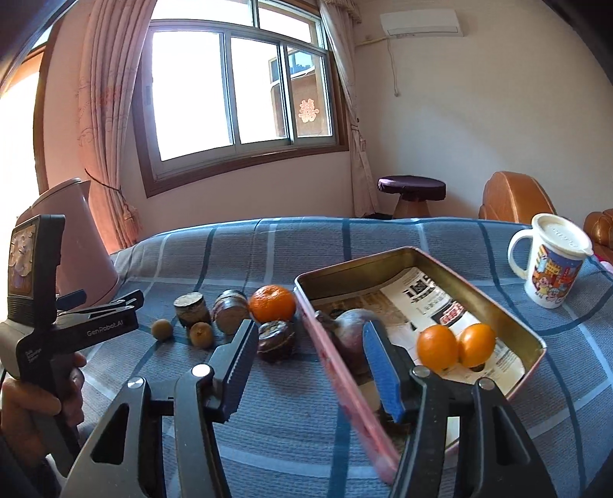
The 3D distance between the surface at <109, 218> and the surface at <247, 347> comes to 1033mm.
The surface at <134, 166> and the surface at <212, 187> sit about 468mm from each other.
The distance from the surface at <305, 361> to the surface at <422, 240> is 215mm.
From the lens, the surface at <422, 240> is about 288mm away.
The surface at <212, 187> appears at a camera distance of 1175mm.
